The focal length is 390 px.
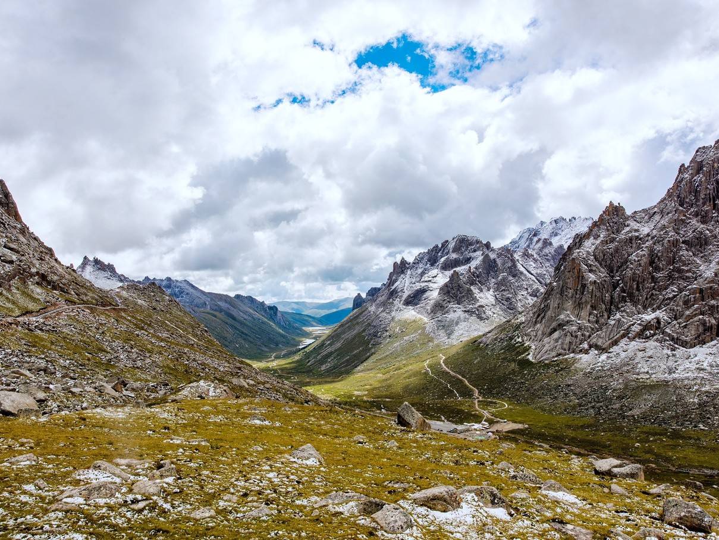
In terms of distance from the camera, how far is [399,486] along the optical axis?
104 ft

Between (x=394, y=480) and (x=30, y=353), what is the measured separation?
68.0 m

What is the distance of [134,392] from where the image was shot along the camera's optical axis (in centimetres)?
6359

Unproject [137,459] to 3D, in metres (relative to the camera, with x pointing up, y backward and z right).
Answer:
(-14.08, -28.84, -16.43)

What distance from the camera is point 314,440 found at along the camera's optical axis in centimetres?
4853

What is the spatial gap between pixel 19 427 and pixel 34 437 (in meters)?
4.70

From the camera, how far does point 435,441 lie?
57643 mm

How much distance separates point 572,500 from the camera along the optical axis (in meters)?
34.7

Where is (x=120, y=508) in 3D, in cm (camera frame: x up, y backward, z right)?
(-1210, -1976, -1214)

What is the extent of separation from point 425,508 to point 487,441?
4326 centimetres

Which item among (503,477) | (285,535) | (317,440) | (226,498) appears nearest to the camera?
(285,535)

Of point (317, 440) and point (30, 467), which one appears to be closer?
point (30, 467)

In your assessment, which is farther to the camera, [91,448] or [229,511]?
[91,448]

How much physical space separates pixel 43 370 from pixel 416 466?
56.4 m

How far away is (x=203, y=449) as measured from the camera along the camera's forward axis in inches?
1405

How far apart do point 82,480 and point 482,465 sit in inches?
1578

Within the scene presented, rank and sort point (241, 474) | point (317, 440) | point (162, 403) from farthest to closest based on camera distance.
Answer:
point (162, 403)
point (317, 440)
point (241, 474)

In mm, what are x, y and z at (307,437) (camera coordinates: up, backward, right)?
(-21087, -48992, -6572)

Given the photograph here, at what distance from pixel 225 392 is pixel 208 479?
171ft

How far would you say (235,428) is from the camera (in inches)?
1915

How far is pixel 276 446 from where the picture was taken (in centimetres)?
4104

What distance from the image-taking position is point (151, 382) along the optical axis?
78928mm

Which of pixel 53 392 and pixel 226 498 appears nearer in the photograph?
pixel 226 498
